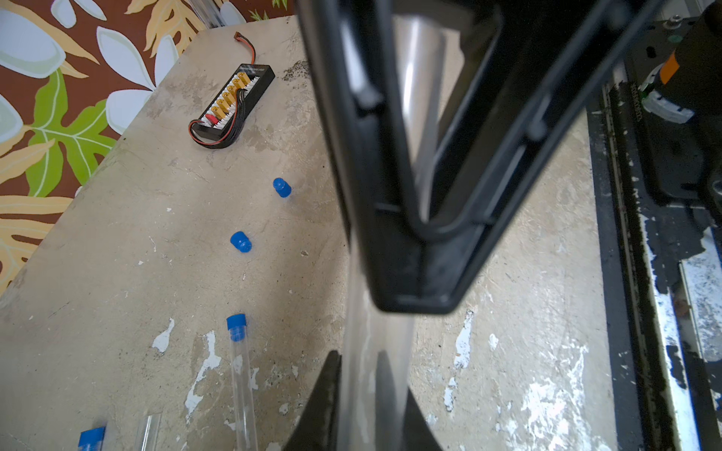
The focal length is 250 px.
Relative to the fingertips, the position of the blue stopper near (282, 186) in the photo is higher.
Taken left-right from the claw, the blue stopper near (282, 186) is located 8.9 cm to the left.
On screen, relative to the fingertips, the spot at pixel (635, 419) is lower.
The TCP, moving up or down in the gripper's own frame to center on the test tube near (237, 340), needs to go 11.0 cm down.
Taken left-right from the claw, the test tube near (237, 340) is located 11.4 cm to the left.
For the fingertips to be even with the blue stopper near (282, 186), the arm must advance 21.6 cm.
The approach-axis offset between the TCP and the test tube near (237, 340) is 10.1 cm.
